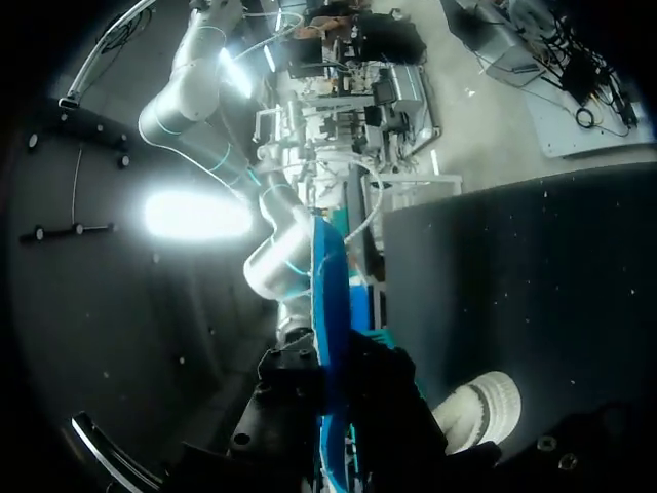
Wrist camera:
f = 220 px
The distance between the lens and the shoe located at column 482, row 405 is 12 centimeters.
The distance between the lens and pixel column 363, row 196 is 123 centimeters.
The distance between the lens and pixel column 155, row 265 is 204 centimeters.
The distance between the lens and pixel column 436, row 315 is 32 centimeters.
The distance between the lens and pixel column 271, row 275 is 38 centimeters.
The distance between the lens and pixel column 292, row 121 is 150 centimeters.
